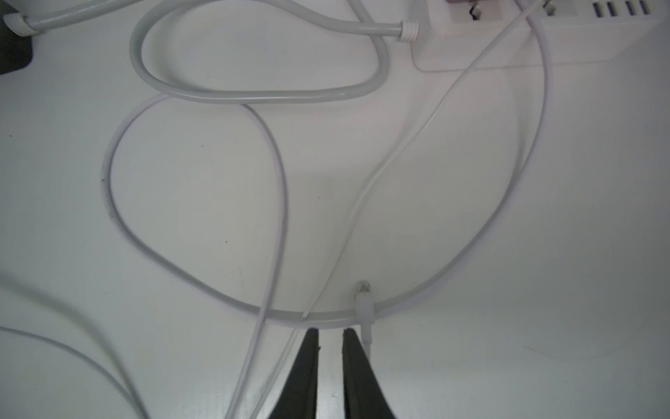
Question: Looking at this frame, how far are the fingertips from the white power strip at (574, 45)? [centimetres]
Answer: 24.8cm away.

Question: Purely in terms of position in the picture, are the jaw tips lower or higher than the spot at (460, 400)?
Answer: The jaw tips are higher in the picture.

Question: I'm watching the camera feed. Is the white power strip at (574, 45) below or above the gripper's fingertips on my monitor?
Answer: The white power strip at (574, 45) appears above the gripper's fingertips in the photo.

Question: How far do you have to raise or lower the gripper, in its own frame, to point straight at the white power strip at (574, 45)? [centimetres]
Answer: The gripper should go 11.0cm up.

